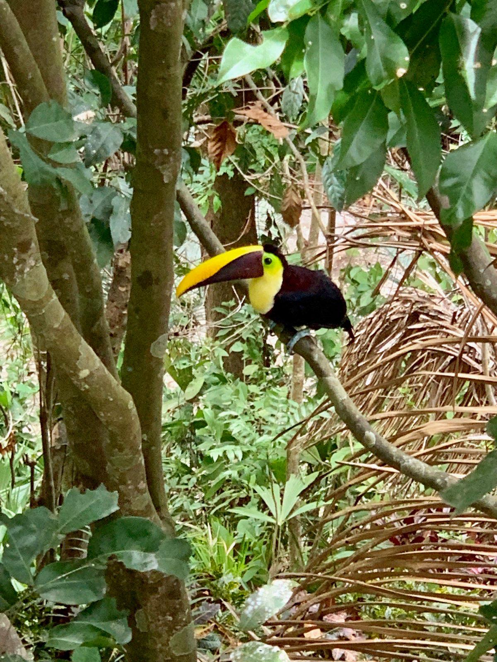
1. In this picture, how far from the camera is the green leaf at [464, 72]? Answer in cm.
132.4
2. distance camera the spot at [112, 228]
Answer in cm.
183.8
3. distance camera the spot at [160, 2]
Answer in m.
1.545
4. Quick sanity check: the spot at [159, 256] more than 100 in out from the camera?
Nope.
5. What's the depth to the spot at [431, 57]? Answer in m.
1.401
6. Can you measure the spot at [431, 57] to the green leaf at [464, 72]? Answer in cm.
9.3
